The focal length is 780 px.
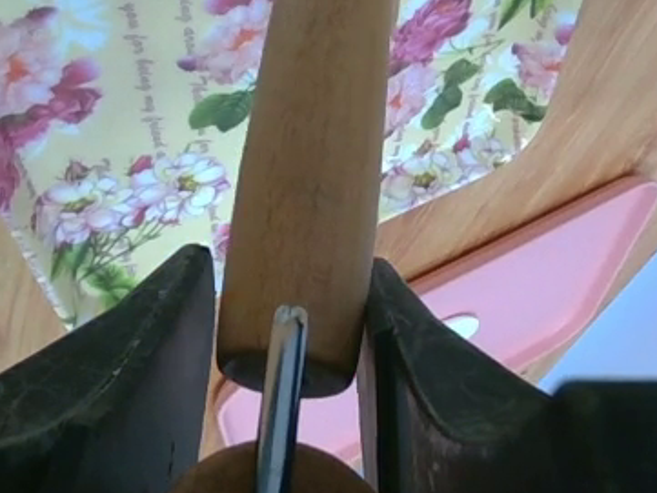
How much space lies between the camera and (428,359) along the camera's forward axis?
0.096 m

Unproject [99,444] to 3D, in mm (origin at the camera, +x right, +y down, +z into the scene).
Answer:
(-22, 19, 77)

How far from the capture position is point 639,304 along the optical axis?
0.683m

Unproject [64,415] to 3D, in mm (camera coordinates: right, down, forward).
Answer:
(-27, 17, 80)

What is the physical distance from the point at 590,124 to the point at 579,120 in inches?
0.48

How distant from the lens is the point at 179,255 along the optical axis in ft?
0.450

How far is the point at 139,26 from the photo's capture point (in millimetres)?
209

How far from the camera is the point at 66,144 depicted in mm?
231

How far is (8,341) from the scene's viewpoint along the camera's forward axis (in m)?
0.299

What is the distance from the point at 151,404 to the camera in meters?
0.099

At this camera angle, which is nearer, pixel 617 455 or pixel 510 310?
pixel 617 455

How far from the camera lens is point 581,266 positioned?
0.556 meters

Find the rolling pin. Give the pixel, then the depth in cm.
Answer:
[313, 122], 13.9 cm

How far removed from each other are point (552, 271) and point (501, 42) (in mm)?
263

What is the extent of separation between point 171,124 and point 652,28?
241 millimetres

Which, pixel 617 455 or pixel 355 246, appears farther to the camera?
pixel 355 246

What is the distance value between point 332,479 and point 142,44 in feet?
0.514

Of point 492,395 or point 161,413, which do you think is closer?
point 492,395
